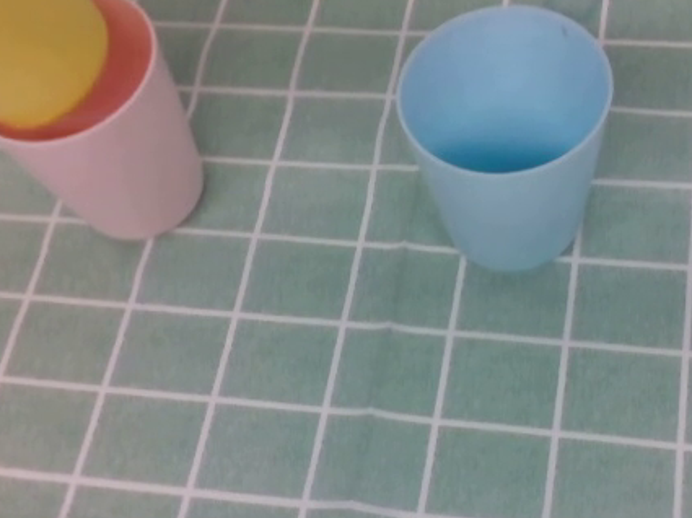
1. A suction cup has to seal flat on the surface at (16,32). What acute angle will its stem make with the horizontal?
About 6 deg
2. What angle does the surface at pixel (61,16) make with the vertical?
About 2 deg
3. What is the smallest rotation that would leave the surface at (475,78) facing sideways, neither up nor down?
About 13 deg
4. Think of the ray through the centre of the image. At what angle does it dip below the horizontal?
About 58 deg
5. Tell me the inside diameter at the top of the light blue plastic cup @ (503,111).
About 7.2 cm
